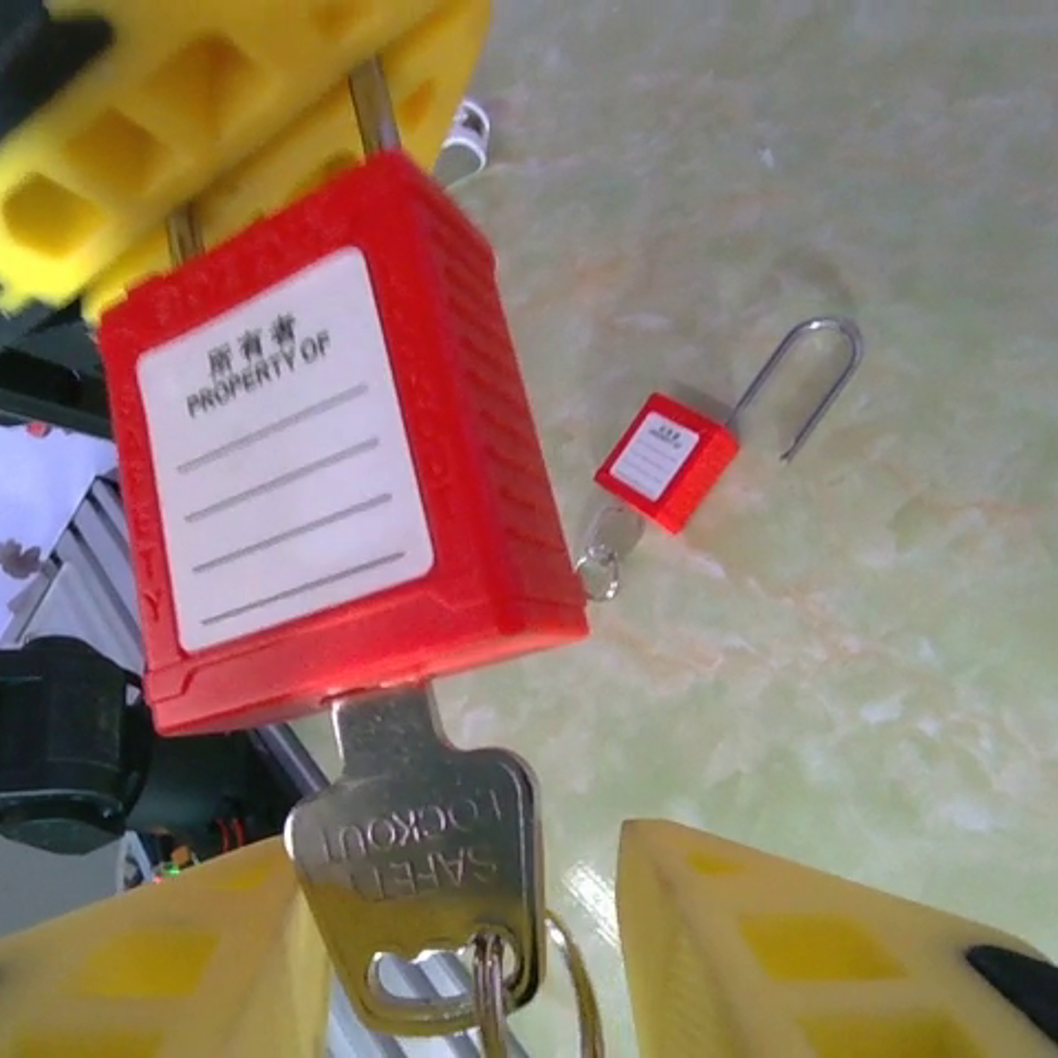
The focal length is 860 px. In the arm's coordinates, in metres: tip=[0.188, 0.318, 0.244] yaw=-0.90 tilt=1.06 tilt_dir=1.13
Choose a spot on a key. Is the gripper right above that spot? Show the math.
Key: at (411, 849)
Where the gripper would land: (476, 867)
Offset right in the picture ≈ 0.000 m
Offset up in the picture ≈ 0.001 m
Picture right, in the arm's axes = (cos(yaw), sin(yaw)) = (cos(-0.90), sin(-0.90)) = (0.622, -0.783)
Picture up, in the arm's axes = (-sin(yaw), cos(yaw)) = (0.783, 0.622)
Move = offset right * picture right + offset up * picture up = 0.000 * (0.622, -0.783) + 0.001 * (0.783, 0.622) = (0.001, 0.001) m
Target = tip + move = (0.188, 0.318) + (0.001, 0.001) = (0.189, 0.319) m
Distance to move = sqrt(0.001^2 + 0.001^2) = 0.001 m
Lined up (within 0.02 m)? 0.001 < 0.02, so yes
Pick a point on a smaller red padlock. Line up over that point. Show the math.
Smaller red padlock: at (664, 459)
Where the gripper would land: (476, 867)
Offset right in the picture ≈ -0.058 m, ignoring height (the point only appears right of the landing spot because of the viewpoint)
Offset up in the picture ≈ 0.167 m
Picture right, in the arm's axes = (cos(yaw), sin(yaw)) = (cos(-0.90), sin(-0.90)) = (0.622, -0.783)
Picture up, in the arm's axes = (-sin(yaw), cos(yaw)) = (0.783, 0.622)
Move = offset right * picture right + offset up * picture up = -0.058 * (0.622, -0.783) + 0.167 * (0.783, 0.622) = (0.095, 0.149) m
Target = tip + move = (0.188, 0.318) + (0.095, 0.149) = (0.283, 0.467) m
Distance to move = sqrt(0.095^2 + 0.149^2) = 0.177 m
Lined up to begin with (within 0.02 m)? 0.177 >= 0.02, so no
